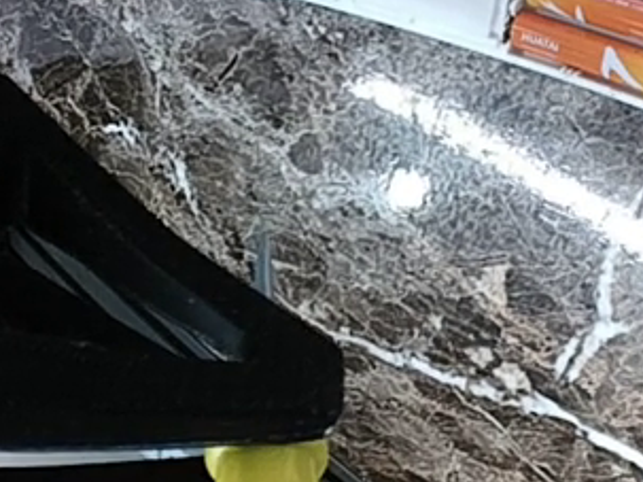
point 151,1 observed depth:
0.297 metres
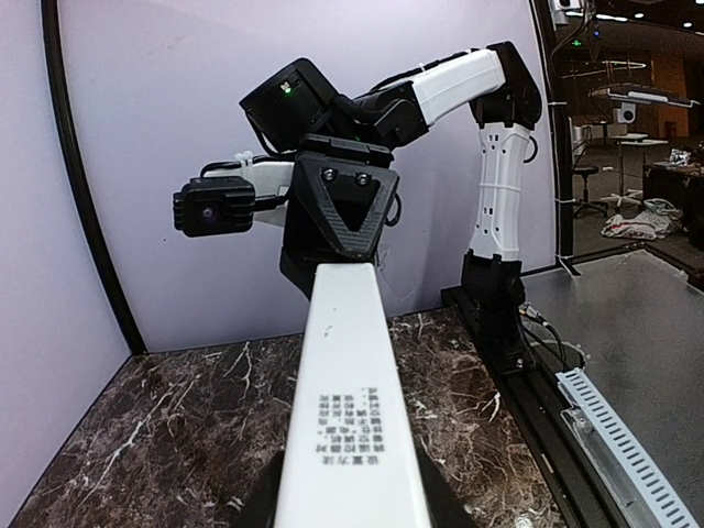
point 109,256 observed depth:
0.759 metres
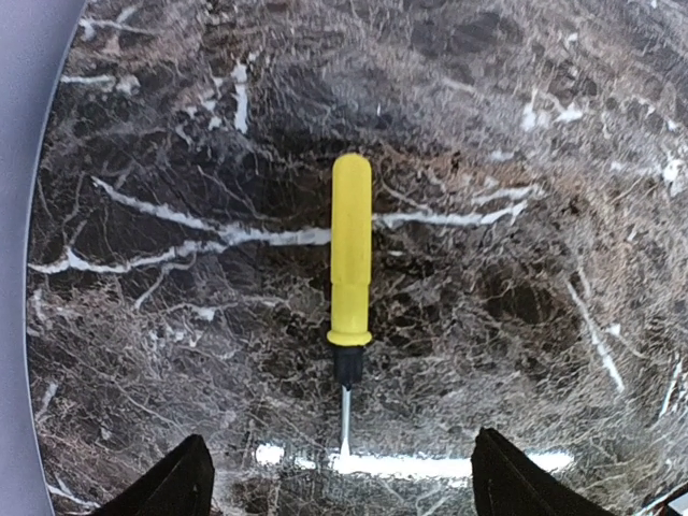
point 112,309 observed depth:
0.170 metres
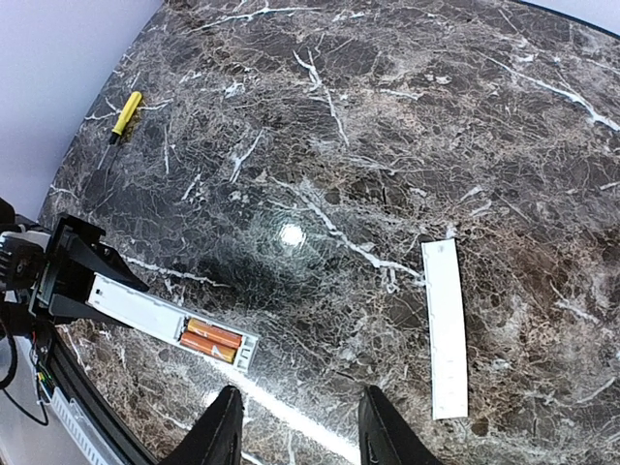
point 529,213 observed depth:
0.241 metres
